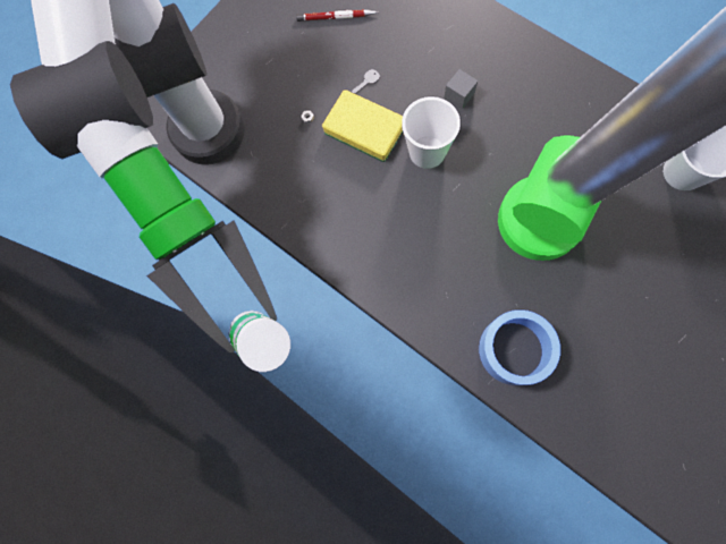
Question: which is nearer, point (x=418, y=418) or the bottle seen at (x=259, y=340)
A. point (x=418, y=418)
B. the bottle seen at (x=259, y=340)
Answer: B

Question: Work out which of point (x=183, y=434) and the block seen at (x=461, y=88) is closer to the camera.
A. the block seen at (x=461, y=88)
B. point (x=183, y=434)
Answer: B

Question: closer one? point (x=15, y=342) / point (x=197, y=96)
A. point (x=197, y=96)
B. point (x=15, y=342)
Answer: B

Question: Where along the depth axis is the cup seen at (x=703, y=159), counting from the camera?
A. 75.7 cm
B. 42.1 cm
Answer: A

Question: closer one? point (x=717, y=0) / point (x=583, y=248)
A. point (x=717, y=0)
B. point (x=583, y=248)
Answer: B

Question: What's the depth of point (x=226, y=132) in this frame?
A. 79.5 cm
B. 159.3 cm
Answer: A

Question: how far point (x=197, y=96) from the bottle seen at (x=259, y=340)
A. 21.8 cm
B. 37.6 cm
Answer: B

